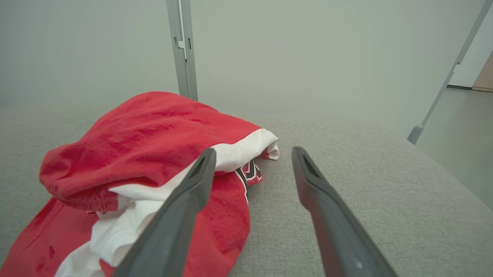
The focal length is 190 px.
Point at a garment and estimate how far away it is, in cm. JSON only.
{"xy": [112, 174], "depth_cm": 13.8}
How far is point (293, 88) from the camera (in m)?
0.732
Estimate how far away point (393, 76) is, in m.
0.690
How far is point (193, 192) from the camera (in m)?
0.079
